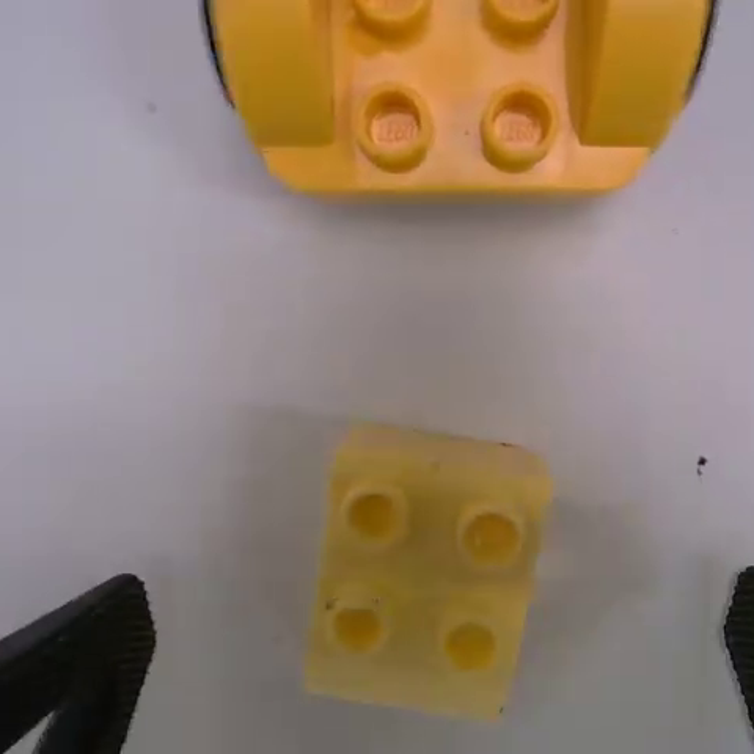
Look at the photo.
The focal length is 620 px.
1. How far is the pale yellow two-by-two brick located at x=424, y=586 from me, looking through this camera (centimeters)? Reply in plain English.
The depth is 9 centimetres.
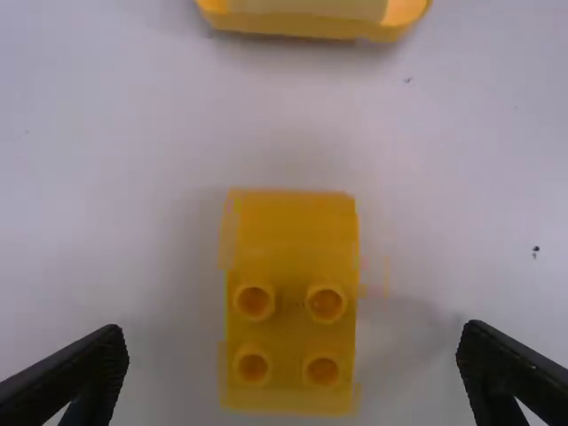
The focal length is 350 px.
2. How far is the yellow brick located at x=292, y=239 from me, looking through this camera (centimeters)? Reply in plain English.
The depth is 8 centimetres.
